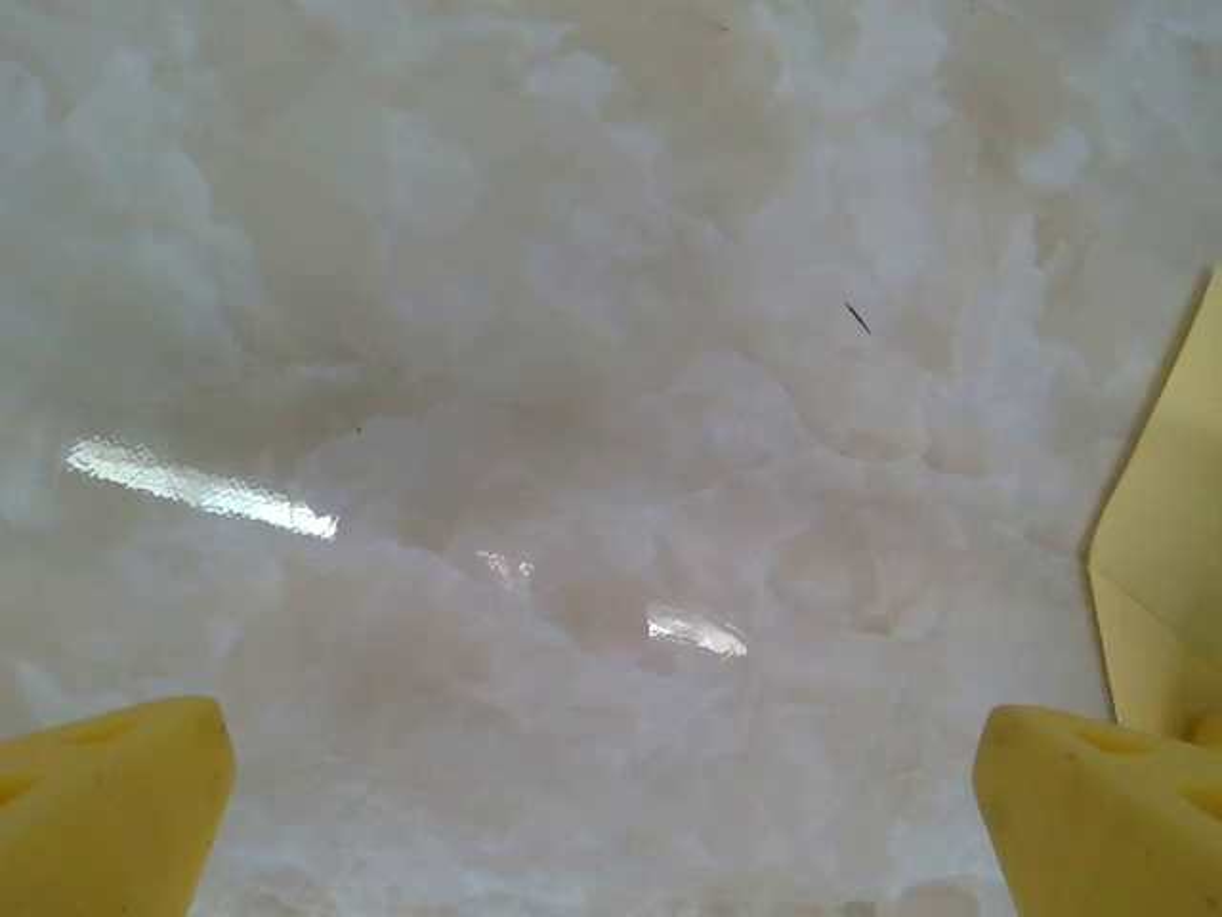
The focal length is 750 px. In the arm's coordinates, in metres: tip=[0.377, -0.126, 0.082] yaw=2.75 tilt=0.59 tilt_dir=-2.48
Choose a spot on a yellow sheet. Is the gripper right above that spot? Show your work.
Yellow sheet: at (1156, 549)
Going straight down, the gripper lands at: (501, 640)
Error right in the image: about 0.182 m
Error up in the image: about 0.018 m
Image right, in the arm's axes = (cos(yaw), sin(yaw)) = (cos(2.75), sin(2.75)) = (-0.924, 0.382)
Image up, in the arm's axes = (-sin(yaw), cos(yaw)) = (-0.382, -0.924)
Move = error right * image right + error up * image up = 0.182 * (-0.924, 0.382) + 0.018 * (-0.382, -0.924) = (-0.175, 0.053) m
Goal = tip + move = (0.377, -0.126) + (-0.175, 0.053) = (0.202, -0.073) m
Length of the move = sqrt((-0.175)^2 + 0.053^2) = 0.183 m
Lined up (within 0.02 m)? 0.183 >= 0.02, so no
